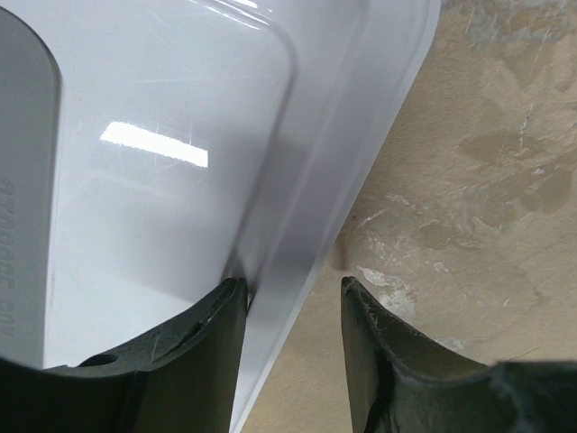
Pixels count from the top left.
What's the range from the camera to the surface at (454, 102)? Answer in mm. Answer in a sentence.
The camera is separated from the surface at (454, 102) by 121mm.
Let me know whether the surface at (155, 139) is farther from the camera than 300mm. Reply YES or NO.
NO
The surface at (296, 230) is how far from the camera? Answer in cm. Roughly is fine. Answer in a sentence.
The surface at (296, 230) has a depth from the camera of 15cm.
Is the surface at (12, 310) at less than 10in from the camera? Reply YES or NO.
YES
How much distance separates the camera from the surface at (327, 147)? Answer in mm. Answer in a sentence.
Measured from the camera, the surface at (327, 147) is 130mm away.
